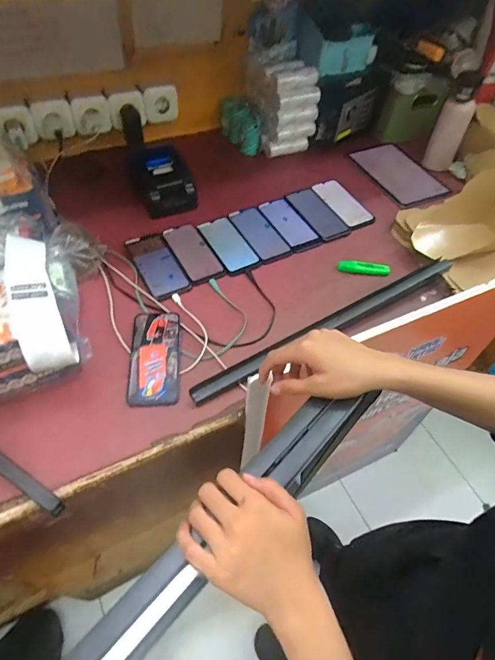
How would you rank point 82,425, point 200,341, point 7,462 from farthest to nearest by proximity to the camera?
point 200,341, point 82,425, point 7,462

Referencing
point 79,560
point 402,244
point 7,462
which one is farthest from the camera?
point 402,244

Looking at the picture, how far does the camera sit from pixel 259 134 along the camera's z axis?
3.439 ft

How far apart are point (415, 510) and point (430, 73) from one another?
128.3 centimetres

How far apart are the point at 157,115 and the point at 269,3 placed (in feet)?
1.206

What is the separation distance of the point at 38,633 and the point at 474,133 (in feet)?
5.391

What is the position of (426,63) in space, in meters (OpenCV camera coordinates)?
(0.437, -0.649, 0.947)

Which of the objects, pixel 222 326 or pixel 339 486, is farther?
pixel 339 486

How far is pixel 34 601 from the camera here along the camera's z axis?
0.960 metres

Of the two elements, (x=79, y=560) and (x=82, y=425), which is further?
(x=79, y=560)

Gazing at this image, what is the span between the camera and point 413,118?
1052 mm

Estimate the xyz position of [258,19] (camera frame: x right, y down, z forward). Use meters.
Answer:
(0.028, -0.775, 0.968)

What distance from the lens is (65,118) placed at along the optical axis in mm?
871

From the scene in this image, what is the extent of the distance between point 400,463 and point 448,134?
103.4cm

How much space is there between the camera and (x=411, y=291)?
72.0cm

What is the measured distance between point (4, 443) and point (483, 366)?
1405 millimetres

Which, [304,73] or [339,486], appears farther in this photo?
[339,486]

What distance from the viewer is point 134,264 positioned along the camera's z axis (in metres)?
0.766

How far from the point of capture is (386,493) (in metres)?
1.314

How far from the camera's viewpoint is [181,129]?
3.749 feet

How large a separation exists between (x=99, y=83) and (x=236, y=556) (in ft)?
3.308

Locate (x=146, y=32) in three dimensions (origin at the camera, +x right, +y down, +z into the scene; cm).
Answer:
(-23.8, -70.6, 92.1)

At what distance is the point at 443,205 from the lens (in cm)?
83.7
